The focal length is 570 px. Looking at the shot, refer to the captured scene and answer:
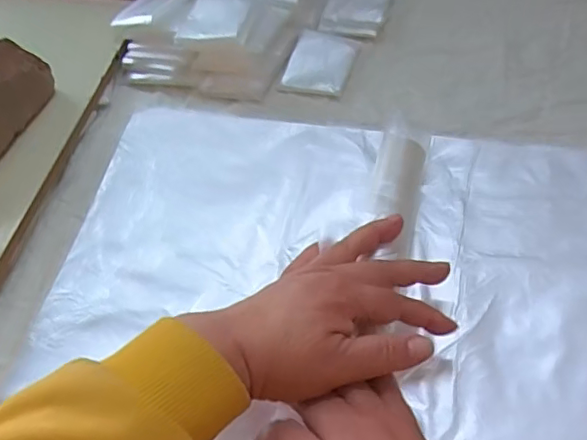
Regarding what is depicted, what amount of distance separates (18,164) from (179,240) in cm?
16.7

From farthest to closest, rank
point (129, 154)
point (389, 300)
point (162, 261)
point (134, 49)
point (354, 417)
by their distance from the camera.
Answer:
point (134, 49)
point (129, 154)
point (162, 261)
point (389, 300)
point (354, 417)

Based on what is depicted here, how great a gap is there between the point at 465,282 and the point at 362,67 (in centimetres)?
24.6

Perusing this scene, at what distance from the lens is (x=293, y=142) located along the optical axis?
51.2cm

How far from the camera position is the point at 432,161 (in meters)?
0.49

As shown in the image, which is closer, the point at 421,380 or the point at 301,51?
the point at 421,380

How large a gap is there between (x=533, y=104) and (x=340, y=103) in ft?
0.58

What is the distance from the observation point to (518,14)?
0.59 metres

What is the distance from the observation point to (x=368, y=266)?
0.37m

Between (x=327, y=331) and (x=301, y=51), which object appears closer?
(x=327, y=331)

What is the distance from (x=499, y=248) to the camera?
437mm

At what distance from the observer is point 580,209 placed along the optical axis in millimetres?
448

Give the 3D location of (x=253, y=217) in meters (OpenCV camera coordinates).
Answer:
(-0.033, -0.002, 0.471)

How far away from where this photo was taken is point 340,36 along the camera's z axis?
0.59 meters

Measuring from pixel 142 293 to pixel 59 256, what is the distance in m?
0.08

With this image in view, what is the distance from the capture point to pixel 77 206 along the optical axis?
494 millimetres

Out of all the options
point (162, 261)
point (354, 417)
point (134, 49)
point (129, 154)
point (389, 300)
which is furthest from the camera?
point (134, 49)

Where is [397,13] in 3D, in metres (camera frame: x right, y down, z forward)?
(0.110, -0.218, 0.603)

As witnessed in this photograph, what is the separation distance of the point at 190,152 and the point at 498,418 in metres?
0.33

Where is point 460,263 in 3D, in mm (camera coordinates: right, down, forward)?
(126, 33, 432)

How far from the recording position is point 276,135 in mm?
519

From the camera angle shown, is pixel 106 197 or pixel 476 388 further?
pixel 106 197

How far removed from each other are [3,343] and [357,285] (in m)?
0.28
